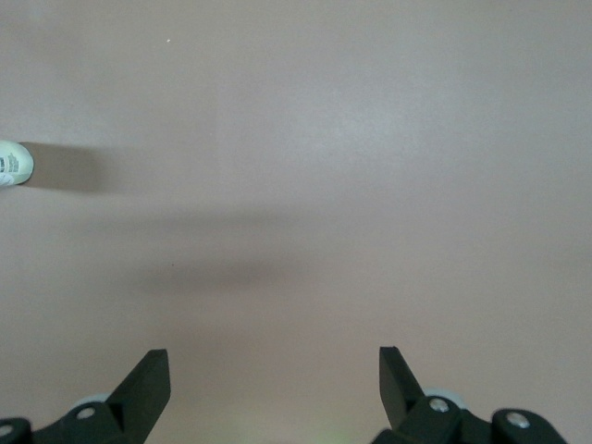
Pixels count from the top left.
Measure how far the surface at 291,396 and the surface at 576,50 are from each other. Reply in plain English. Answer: A straight line from the surface at 291,396 to the surface at 576,50 would be 76.3 cm long.
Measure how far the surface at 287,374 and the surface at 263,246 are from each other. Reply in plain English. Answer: A straight line from the surface at 287,374 to the surface at 263,246 would be 24.7 cm long.
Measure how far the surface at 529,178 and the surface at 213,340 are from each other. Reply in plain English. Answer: A straight line from the surface at 529,178 to the surface at 213,340 would be 62.3 cm long.
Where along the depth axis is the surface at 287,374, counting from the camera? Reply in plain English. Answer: In camera coordinates, the surface at 287,374 has a depth of 66.4 cm.
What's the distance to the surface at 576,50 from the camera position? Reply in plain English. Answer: The estimated depth of the surface at 576,50 from the camera is 56.6 cm.
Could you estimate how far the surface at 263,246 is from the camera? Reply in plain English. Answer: From the lens, the surface at 263,246 is about 62.4 cm away.
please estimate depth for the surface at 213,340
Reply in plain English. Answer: The range from the camera to the surface at 213,340 is 65.4 cm.
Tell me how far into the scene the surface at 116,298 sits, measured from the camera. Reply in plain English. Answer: The depth of the surface at 116,298 is 64.2 cm.
